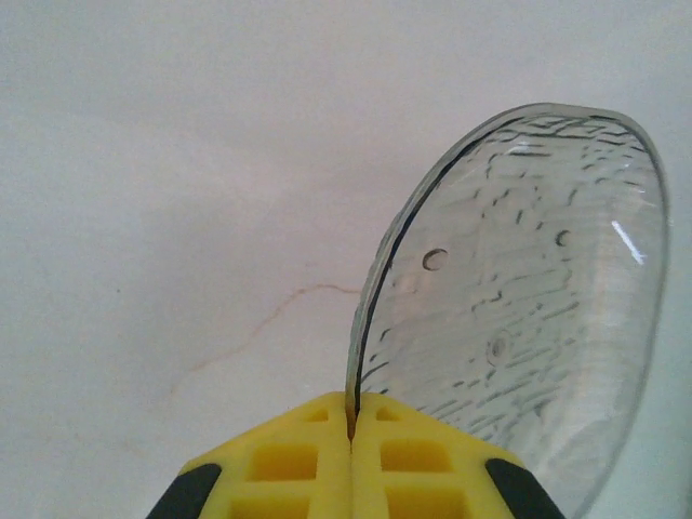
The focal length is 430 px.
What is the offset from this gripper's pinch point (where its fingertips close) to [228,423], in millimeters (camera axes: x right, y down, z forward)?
(-49, 31, 77)

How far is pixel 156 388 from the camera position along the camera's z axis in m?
0.16

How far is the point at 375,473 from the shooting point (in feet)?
0.20

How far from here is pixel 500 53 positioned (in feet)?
0.65

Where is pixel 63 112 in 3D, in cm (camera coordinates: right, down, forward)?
(-9.7, -5.0, 14.4)

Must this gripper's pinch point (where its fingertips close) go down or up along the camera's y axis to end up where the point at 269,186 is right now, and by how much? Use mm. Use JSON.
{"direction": "up", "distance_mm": 64}

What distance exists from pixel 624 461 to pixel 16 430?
30.3 cm

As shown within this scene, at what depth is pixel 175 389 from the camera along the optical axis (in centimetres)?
16.3

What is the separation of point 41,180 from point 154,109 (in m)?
0.04

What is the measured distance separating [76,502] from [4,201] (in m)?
0.11

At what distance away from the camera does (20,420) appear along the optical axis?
0.480 feet

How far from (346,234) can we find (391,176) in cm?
3.3

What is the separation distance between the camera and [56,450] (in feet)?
0.49

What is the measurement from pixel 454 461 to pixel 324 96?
148mm

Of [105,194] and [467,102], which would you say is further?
[467,102]

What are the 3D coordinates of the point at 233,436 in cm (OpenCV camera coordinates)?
(-4.6, 7.2, 17.1)

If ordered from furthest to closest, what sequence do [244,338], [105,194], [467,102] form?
[467,102], [244,338], [105,194]

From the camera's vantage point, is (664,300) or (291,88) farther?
(664,300)

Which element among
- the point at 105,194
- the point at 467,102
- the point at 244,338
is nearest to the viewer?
the point at 105,194

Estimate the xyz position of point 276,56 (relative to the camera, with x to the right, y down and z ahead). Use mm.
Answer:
(-28, -79, 166)

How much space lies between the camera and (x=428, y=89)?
0.618 feet

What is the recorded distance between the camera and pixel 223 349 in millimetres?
168

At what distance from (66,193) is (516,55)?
20.2 cm

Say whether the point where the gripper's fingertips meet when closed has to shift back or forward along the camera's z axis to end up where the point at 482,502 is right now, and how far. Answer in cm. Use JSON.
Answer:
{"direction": "back", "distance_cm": 3.9}

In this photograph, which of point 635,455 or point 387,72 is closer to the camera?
point 387,72

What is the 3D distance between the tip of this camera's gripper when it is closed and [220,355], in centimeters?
9.0

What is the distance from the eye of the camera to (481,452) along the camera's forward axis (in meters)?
0.07
